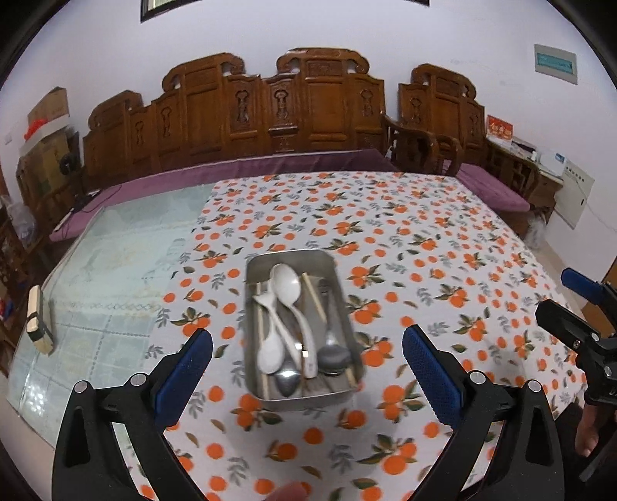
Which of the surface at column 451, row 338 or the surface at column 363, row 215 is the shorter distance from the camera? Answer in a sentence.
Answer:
In the depth comparison of the surface at column 451, row 338 and the surface at column 363, row 215, the closer one is the surface at column 451, row 338.
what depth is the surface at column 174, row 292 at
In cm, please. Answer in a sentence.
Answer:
The depth of the surface at column 174, row 292 is 35.8 cm.
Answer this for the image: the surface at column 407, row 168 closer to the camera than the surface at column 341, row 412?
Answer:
nope
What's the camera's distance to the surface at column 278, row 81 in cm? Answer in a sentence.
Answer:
From where the picture was taken, the surface at column 278, row 81 is about 103.0 cm away.
